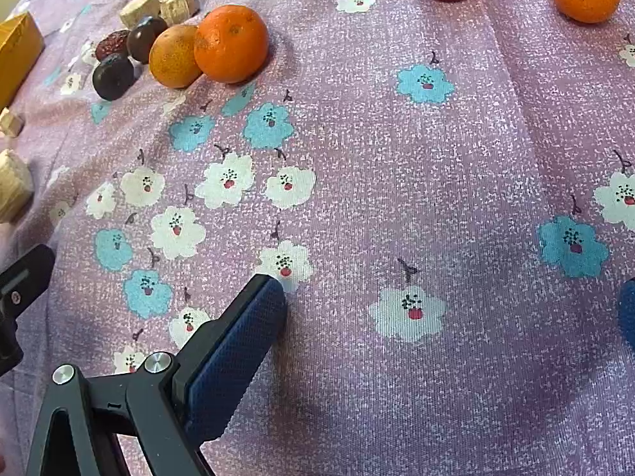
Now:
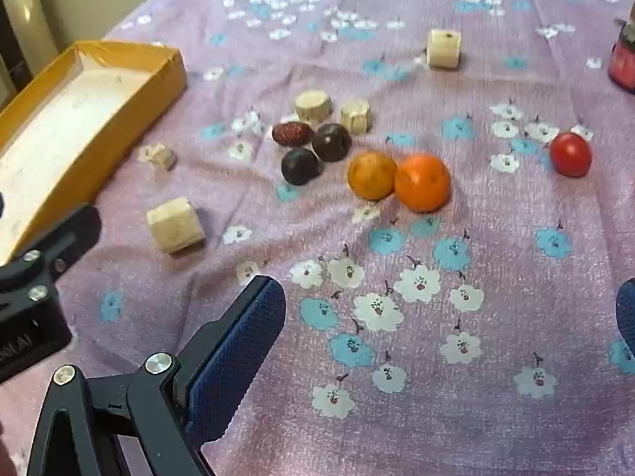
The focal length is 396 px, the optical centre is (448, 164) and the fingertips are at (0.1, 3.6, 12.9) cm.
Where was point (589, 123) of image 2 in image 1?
out of view
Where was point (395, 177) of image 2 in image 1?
[193, 45]
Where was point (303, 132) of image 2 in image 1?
[122, 38]
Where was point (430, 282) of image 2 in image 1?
[240, 173]
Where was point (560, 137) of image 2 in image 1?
out of view
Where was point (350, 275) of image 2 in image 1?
[148, 189]
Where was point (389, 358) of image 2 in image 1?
[188, 298]
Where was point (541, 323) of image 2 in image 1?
[409, 207]
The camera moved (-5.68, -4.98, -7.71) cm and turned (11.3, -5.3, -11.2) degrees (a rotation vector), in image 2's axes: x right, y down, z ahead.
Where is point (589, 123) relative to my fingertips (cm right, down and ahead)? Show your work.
Match in image 1: out of view, so can't triangulate
Depth by eye ≈ 32.1 cm
Right of the camera ≈ 12.0 cm
Down from the camera ≈ -3.4 cm
Offset = (right, down, depth) - fingertips = (12.0, -3.4, 32.1) - (0.1, 3.6, 12.9) = (11.9, -7.0, 19.2) cm
Between the fingers? no
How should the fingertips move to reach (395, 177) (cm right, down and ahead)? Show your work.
Match in image 1: (193, 45)
Lens distortion: too large to triangulate
Depth by eye ≈ 24.1 cm
Right of the camera = (x - centre x) × depth / focal length = (395 - 448) × 24.1 / 396 = -3.2 cm
Down from the camera = (y - centre y) × depth / focal length = (177 - 164) × 24.1 / 396 = 0.8 cm
Offset = (right, down, depth) - fingertips = (-3.2, 0.8, 24.1) - (0.1, 3.6, 12.9) = (-3.3, -2.8, 11.2) cm
Between the fingers? no
